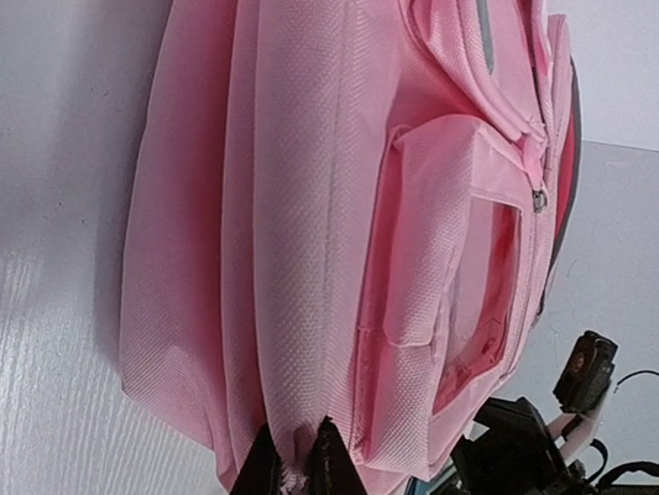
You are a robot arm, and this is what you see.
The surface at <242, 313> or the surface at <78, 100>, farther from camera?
surface at <78, 100>
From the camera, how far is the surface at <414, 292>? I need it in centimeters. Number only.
10.8
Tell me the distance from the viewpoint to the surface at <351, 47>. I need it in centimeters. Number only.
7.8
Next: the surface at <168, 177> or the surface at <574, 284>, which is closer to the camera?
surface at <168, 177>
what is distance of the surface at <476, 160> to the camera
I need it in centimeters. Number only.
11.1
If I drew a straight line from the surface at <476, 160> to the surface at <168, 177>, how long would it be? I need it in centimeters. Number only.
8.3
